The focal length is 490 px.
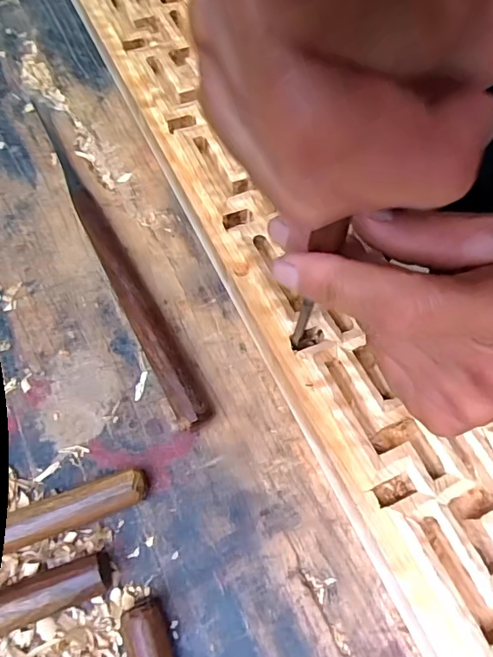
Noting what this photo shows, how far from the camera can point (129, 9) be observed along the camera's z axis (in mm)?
355

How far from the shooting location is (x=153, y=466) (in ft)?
0.804

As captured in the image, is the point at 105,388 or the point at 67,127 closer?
the point at 105,388

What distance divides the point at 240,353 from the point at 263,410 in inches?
1.36

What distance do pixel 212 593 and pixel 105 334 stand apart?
0.469 ft

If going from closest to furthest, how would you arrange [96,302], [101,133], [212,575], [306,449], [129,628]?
[129,628] → [212,575] → [306,449] → [96,302] → [101,133]

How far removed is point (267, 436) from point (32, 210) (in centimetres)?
20.5

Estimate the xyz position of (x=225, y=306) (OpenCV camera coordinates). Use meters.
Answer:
(-0.012, -0.013, 0.283)

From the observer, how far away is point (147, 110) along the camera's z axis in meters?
0.315

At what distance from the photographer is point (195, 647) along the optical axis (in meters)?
0.213

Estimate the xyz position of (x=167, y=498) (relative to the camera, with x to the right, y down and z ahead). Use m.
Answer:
(-0.039, 0.083, 0.239)

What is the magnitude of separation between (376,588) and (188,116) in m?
0.285

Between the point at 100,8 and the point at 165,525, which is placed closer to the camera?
the point at 165,525

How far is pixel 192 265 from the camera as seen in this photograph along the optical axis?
0.295 meters

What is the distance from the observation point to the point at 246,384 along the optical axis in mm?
263

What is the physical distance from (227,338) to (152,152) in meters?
0.145

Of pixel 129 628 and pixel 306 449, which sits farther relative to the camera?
pixel 306 449

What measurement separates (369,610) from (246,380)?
122 mm

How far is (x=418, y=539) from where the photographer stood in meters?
0.206

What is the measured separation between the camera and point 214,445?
25.0 centimetres

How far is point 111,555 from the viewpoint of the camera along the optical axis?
0.227 meters

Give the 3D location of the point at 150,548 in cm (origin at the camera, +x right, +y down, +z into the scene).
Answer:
(-4.5, 10.3, 22.9)

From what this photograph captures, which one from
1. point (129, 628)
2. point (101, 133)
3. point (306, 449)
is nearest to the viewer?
point (129, 628)
